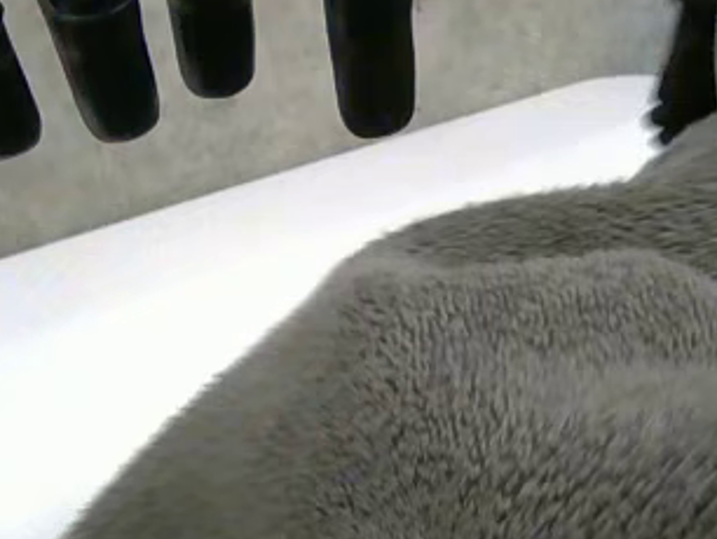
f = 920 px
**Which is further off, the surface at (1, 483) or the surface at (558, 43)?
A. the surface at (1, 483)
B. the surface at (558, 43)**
B

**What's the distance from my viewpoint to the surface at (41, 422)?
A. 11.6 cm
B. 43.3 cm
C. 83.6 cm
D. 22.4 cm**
B

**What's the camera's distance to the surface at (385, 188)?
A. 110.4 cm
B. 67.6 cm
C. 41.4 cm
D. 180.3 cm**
B

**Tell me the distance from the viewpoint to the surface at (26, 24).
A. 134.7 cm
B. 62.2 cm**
B

